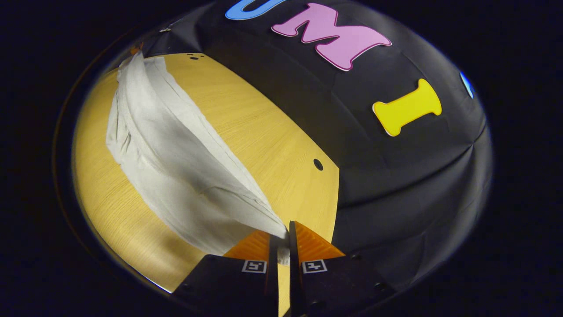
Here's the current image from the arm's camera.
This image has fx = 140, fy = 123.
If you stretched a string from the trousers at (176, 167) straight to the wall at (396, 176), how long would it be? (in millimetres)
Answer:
~736 millimetres
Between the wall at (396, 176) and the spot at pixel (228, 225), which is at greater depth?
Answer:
The wall at (396, 176) is further away.
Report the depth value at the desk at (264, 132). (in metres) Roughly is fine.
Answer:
Its depth is about 0.43 metres.
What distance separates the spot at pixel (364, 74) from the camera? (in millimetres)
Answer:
That's 328 millimetres.
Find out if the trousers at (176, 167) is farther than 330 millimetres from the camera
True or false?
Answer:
false
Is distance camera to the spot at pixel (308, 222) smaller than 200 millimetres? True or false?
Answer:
false
